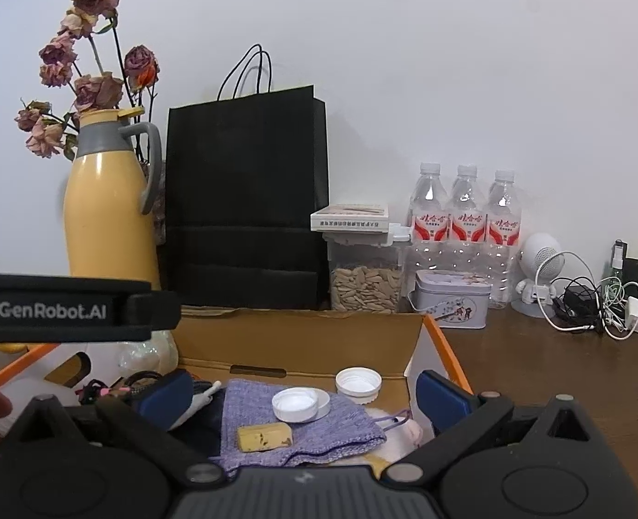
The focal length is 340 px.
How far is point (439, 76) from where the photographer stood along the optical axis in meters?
0.49

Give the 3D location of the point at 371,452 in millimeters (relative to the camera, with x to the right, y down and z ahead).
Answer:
(27, 95, 151)

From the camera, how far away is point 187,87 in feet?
1.87

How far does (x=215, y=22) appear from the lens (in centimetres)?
53.2

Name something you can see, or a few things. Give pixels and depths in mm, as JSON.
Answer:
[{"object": "white plastic screw cap", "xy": [301, 405], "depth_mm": 204}, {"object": "dark wooden table", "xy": [535, 373], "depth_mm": 313}, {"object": "small yellow rectangular block", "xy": [264, 437], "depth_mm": 175}]

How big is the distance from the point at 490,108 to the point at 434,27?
0.563 ft

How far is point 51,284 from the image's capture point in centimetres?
8.2

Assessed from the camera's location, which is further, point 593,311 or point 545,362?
point 593,311

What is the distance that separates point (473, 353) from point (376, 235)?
0.617 ft

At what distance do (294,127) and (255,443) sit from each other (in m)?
0.40

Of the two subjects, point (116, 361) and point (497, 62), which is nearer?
point (116, 361)

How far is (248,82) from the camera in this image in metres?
0.55

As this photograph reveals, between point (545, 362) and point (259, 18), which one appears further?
point (259, 18)

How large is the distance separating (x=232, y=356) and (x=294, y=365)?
0.07 m

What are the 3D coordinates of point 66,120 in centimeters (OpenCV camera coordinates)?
(-45.8, -27.0, 46.8)

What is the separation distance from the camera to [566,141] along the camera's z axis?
46.9 centimetres

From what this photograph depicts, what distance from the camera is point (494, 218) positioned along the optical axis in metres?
0.49

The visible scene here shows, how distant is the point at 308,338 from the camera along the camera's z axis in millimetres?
317
